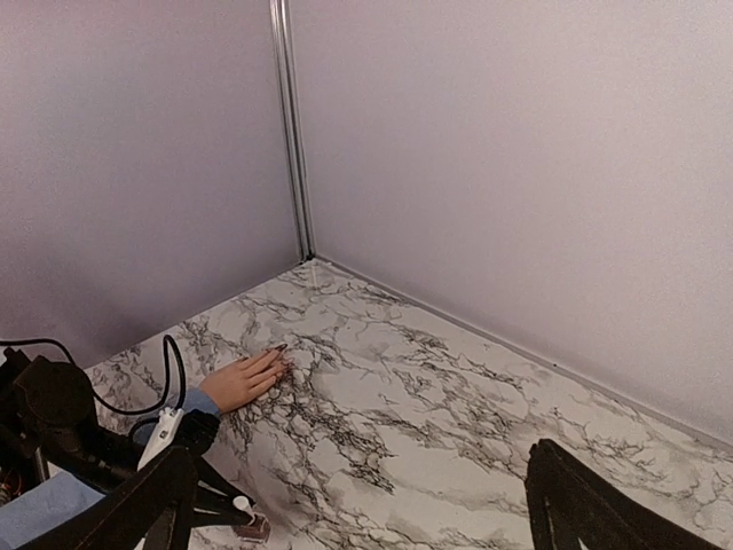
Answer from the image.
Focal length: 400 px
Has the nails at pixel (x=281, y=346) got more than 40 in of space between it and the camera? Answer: Nope.
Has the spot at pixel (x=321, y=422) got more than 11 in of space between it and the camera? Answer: Yep.
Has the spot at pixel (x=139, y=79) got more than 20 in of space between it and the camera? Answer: Yep.
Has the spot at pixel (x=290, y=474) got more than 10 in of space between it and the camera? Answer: Yep.
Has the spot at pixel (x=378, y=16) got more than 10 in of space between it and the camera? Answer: Yep.
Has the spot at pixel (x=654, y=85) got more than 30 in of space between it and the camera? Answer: Nope.
